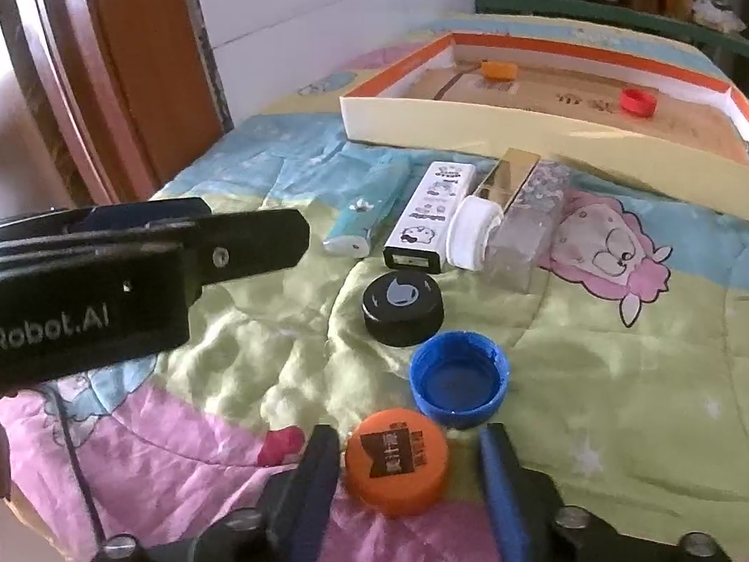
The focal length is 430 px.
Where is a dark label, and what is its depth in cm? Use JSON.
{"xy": [397, 462], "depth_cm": 11.3}
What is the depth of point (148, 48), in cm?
22.3
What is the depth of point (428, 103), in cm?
22.9
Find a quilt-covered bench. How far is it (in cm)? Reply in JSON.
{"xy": [701, 406], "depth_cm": 12.5}
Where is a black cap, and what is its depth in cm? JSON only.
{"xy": [403, 308], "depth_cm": 15.1}
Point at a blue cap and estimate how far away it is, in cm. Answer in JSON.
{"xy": [457, 379], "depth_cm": 14.0}
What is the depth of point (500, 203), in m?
0.181
